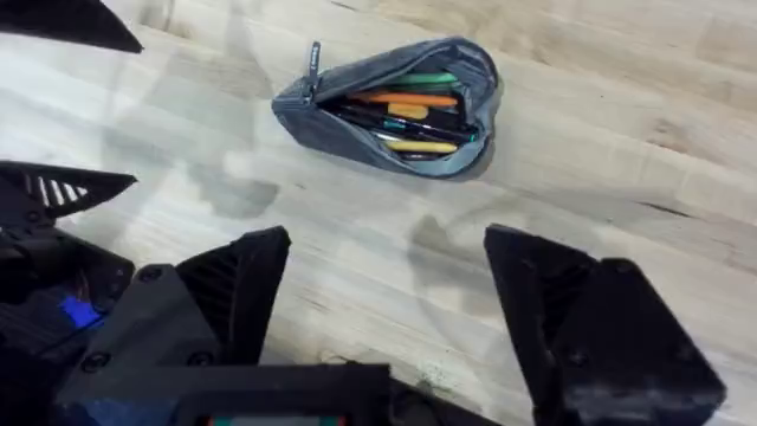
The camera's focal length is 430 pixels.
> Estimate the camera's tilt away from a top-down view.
12°
